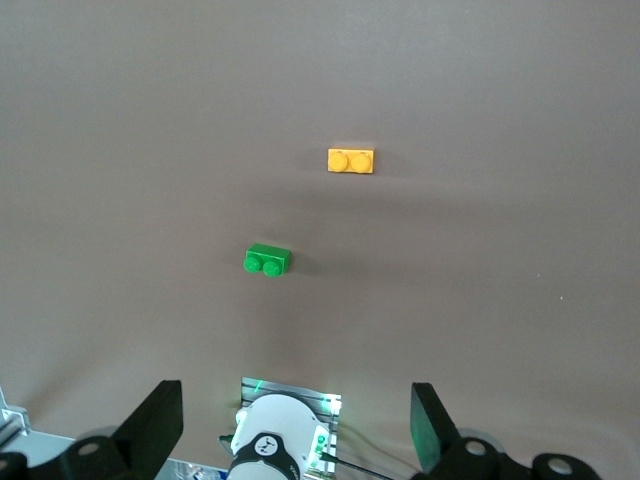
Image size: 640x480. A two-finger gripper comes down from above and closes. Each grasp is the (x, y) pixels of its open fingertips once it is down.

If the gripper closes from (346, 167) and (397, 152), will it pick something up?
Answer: No

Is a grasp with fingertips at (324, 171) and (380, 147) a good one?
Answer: Yes

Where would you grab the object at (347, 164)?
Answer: [[351, 176], [352, 141]]

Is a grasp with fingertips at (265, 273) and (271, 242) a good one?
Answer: Yes

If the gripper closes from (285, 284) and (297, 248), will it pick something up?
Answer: No

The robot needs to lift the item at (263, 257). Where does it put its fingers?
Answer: [[242, 256], [295, 259]]

